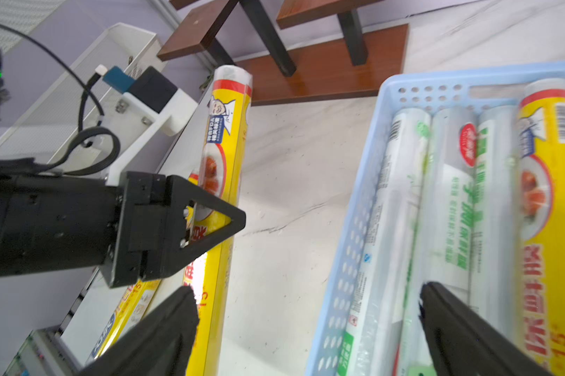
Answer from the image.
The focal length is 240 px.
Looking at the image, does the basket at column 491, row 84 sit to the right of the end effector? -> yes
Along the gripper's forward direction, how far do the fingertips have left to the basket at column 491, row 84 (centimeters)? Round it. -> 20 centimeters
